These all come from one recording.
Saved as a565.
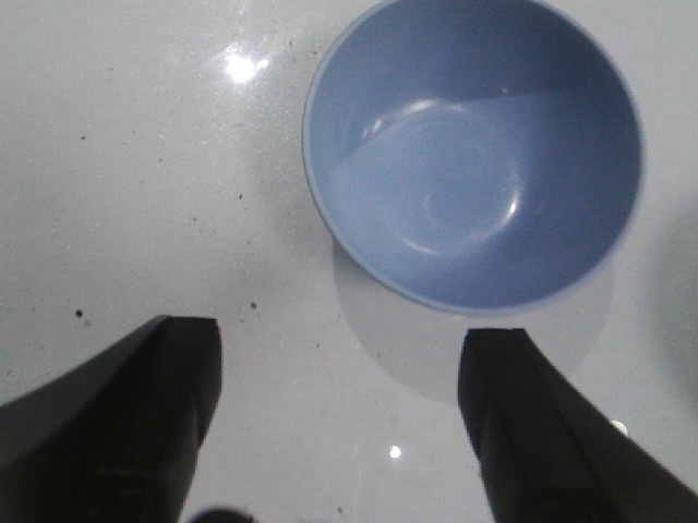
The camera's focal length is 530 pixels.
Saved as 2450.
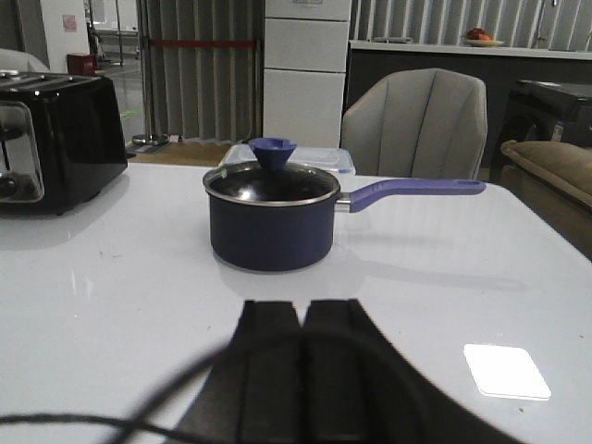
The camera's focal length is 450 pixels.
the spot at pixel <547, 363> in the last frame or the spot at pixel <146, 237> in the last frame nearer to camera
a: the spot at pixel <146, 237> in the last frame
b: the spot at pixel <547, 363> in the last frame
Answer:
b
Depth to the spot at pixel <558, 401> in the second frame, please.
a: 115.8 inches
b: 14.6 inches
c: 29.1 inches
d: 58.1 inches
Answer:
b
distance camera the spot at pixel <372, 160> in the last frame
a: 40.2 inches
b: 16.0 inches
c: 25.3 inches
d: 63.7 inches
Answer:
d
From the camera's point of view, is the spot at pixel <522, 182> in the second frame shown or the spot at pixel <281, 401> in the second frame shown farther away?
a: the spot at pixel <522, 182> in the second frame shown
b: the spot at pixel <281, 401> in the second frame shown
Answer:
a
